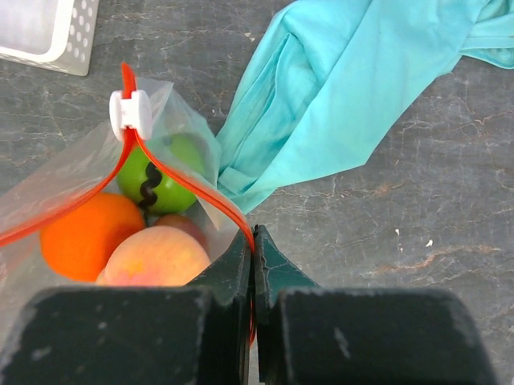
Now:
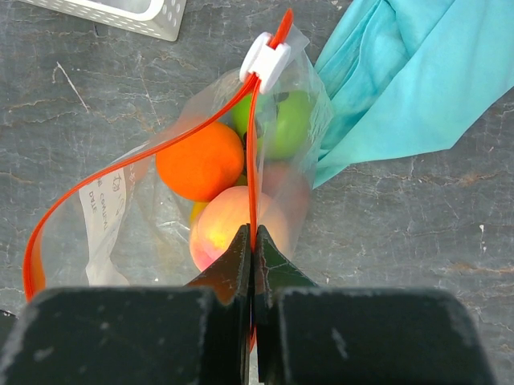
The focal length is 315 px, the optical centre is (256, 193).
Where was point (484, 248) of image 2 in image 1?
[401, 249]
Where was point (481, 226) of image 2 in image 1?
[396, 230]
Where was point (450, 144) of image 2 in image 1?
[363, 161]
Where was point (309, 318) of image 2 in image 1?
on the gripper
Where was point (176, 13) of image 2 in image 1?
[83, 48]
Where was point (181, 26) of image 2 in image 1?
[92, 60]
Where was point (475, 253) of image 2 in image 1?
[394, 254]
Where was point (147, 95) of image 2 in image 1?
[60, 133]
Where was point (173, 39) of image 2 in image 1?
[84, 74]
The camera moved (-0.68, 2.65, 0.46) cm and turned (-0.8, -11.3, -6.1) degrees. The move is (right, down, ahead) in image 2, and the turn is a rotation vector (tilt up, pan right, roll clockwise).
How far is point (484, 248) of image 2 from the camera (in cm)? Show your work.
Match in image 1: (401, 249)
Lens distortion: small
Without the rotation = (401, 249) rotated by (0.8, 11.3, 6.1) degrees = (476, 271)
Shift in y = 271 - 248 = 23 px
Pixels from centre = 271 - 193 = 78 px
Depth = (focal length * move down - pixels from centre * move ahead) / shift = (315 * 2.65 - 78 * 0.46) / 23 = (834.75 - 35.88) / 23 = 798.87 / 23 = 34.7 cm
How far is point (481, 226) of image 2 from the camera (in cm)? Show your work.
Match in image 1: (396, 230)
Lens distortion: small
Without the rotation = (396, 230) rotated by (0.8, 11.3, 6.1) degrees = (473, 250)
Shift in y = 250 - 226 = 24 px
Pixels from centre = 250 - 193 = 57 px
Depth = (focal length * move down - pixels from centre * move ahead) / shift = (315 * 2.65 - 57 * 0.46) / 24 = (834.75 - 26.22) / 24 = 808.53 / 24 = 33.7 cm
